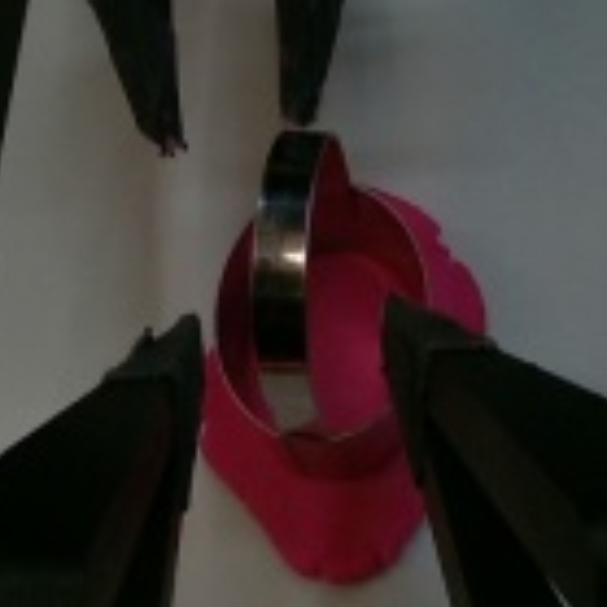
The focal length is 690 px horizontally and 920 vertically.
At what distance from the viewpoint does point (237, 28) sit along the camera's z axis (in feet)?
0.837

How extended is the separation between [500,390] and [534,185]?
12.2 centimetres

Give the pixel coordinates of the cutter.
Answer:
[303, 251]

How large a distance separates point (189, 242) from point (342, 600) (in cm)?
10.0

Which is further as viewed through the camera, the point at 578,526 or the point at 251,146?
the point at 251,146

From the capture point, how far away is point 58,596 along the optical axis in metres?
0.070

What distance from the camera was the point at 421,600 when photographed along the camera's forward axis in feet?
0.595

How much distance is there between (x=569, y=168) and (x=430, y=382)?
0.116m

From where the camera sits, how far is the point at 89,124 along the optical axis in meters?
0.256

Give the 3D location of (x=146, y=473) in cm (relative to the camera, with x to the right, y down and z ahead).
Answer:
(-2.2, 1.8, 9.7)

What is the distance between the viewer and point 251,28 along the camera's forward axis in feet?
0.833

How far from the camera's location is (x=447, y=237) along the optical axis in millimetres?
211

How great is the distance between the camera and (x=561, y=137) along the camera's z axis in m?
0.214

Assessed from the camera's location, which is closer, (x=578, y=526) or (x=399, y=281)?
(x=578, y=526)

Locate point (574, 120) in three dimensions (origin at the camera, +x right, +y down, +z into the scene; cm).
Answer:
(8.3, -4.3, 21.5)

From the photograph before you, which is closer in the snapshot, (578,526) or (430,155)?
(578,526)

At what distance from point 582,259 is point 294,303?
0.098 m

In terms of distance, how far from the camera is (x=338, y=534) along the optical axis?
0.606ft

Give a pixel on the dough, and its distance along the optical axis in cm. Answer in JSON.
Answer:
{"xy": [338, 447], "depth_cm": 17.4}
